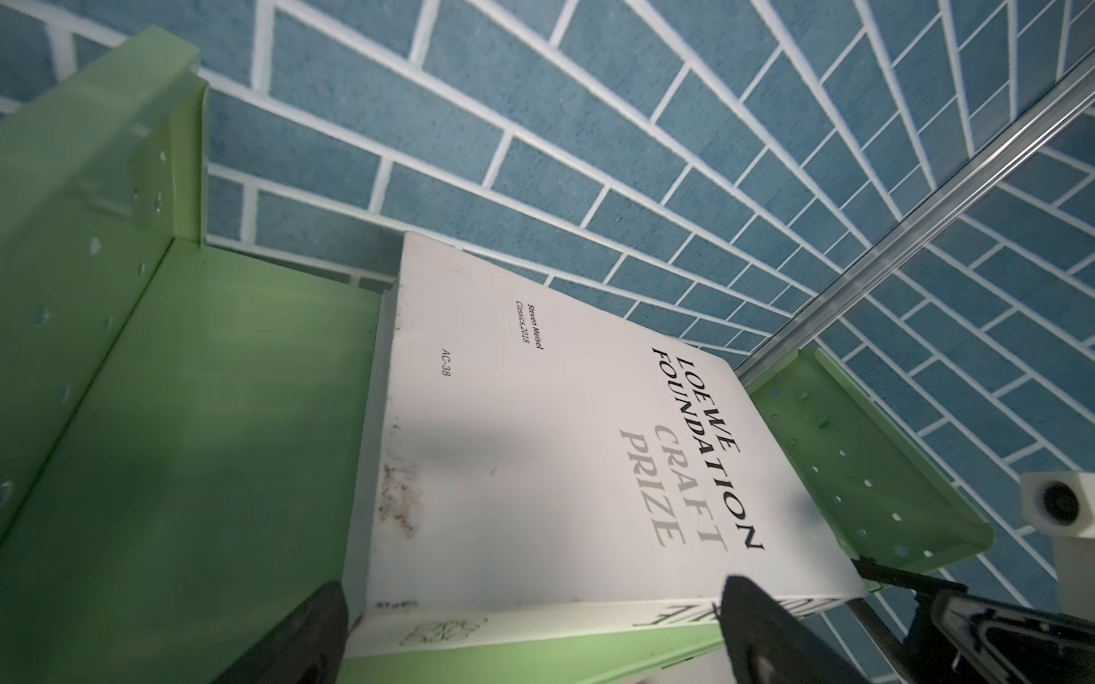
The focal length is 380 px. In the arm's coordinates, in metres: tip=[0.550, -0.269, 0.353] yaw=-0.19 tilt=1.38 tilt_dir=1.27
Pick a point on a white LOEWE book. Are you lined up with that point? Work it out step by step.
White LOEWE book: pixel (587, 480)
Spot straight below the gripper: (493, 625)
Gap right in the picture ≈ 0.041 m
Gap up in the picture ≈ 0.058 m
Picture right, in the arm's axes = (cos(yaw), sin(yaw)) = (cos(-0.19), sin(-0.19)) = (0.982, -0.189)
Picture up, in the arm's axes = (-sin(yaw), cos(yaw)) = (0.189, 0.982)
Move = gap right * picture right + gap up * picture up = 0.041 * (0.982, -0.189) + 0.058 * (0.189, 0.982) = (0.051, 0.049) m
Target = tip + move = (0.550, -0.269) + (0.051, 0.049) = (0.601, -0.220) m
Distance to move = sqrt(0.051^2 + 0.049^2) = 0.071 m
Lined up (within 0.02 m)? 0.071 >= 0.02, so no
